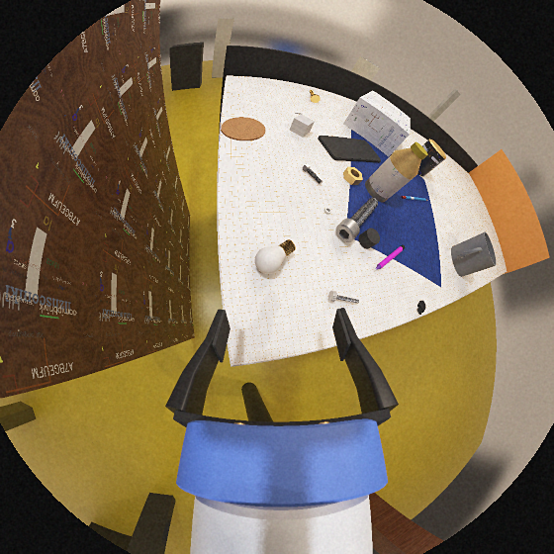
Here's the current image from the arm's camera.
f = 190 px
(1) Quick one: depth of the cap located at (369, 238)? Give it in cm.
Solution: 26.3 centimeters
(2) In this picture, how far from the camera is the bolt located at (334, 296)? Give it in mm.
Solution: 237 millimeters
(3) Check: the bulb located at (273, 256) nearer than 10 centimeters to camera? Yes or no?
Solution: no
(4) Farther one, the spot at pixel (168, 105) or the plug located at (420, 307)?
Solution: the spot at pixel (168, 105)
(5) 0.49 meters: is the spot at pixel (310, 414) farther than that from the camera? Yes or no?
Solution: yes
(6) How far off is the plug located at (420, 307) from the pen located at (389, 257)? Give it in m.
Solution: 0.116 meters
